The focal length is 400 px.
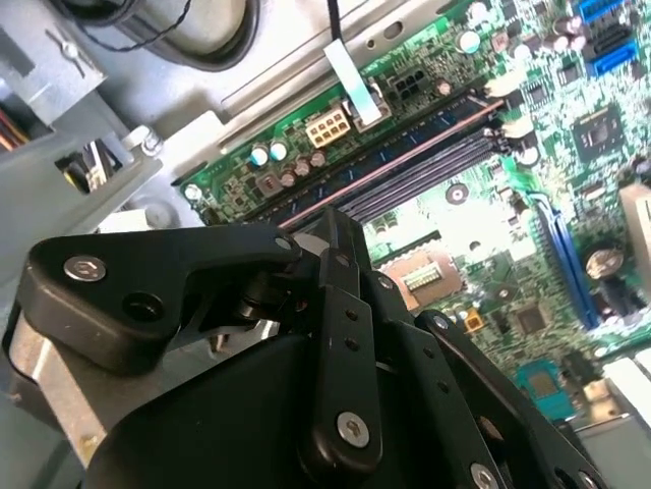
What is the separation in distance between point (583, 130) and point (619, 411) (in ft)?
0.569

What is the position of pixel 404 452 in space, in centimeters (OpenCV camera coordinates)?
(1.4, 3.7, 7.0)

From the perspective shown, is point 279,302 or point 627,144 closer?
point 279,302

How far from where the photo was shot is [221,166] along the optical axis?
0.670ft

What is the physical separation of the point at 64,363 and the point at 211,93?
0.548 feet

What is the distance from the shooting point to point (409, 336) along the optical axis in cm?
9.4

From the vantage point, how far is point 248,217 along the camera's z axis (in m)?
0.216

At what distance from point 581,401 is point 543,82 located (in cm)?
19.9

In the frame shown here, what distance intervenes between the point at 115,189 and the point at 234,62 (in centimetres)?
7.9

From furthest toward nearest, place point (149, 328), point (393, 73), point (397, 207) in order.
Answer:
point (397, 207) → point (393, 73) → point (149, 328)

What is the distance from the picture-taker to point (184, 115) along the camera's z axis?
20.6cm

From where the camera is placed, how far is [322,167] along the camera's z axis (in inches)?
7.82

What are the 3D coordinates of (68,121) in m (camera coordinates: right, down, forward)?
(-0.106, -0.050, 0.164)

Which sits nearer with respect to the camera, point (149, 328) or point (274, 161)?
point (149, 328)

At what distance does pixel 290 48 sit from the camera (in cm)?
19.1

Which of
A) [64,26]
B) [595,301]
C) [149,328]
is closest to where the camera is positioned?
[149,328]

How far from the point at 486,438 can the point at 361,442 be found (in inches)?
1.77

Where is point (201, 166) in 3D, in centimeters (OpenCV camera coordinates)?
(-6.4, -4.0, 20.9)

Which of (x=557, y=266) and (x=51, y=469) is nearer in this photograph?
(x=51, y=469)

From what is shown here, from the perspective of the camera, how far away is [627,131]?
0.196 meters

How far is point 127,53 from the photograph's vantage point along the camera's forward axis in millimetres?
189

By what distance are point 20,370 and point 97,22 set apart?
0.148 metres

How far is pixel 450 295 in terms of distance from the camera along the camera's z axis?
244 millimetres
